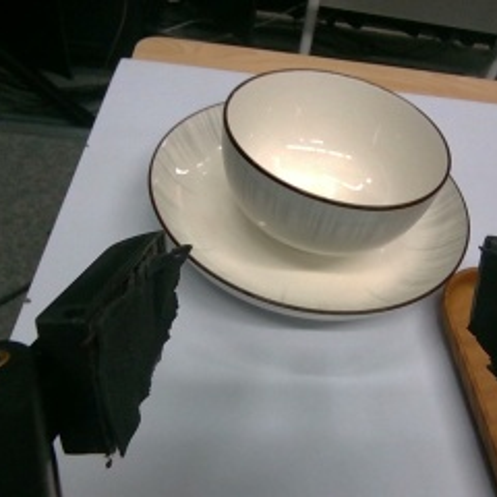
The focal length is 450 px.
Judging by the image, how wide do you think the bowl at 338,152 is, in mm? 112 millimeters
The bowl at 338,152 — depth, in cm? 27.5 centimeters
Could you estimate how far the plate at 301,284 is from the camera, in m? 0.234 meters
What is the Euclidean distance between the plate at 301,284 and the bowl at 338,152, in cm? 9.1 centimeters
